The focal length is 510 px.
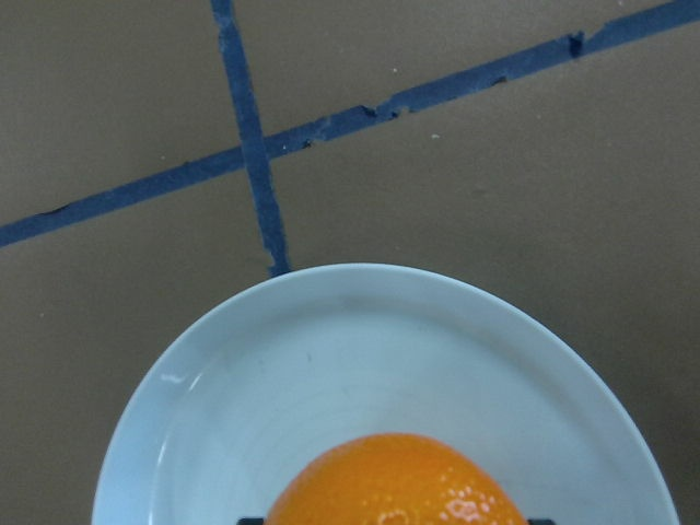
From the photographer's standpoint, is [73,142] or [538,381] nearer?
[538,381]

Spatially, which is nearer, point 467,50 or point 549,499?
point 549,499

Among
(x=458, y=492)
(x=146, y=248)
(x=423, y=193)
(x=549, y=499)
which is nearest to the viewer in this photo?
(x=458, y=492)

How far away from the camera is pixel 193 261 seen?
0.205 metres

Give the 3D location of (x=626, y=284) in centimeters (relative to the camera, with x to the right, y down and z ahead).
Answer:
(9.1, 0.8, 16.7)

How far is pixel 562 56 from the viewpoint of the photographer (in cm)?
18.2

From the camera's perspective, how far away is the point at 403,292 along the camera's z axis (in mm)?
171

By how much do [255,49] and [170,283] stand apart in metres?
0.104

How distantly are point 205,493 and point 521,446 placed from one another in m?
0.114

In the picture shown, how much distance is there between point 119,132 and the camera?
22.2cm

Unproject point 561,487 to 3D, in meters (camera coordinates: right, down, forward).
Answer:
(0.067, 0.072, 0.160)

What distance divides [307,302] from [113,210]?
0.102 metres

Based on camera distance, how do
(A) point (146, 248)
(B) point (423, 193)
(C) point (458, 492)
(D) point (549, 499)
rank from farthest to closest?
(A) point (146, 248) > (B) point (423, 193) > (D) point (549, 499) > (C) point (458, 492)

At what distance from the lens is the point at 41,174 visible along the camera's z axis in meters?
0.229

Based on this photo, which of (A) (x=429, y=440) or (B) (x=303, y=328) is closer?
(A) (x=429, y=440)

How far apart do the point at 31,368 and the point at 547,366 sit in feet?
0.681

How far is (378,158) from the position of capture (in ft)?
0.633

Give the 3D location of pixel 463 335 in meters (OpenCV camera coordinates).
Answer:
(0.038, 0.025, 0.171)

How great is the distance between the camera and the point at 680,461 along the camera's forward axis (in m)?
0.156

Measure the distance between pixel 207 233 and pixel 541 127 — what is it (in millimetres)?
134

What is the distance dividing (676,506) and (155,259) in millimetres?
204

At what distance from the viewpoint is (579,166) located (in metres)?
0.176

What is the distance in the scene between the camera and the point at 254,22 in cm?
21.4
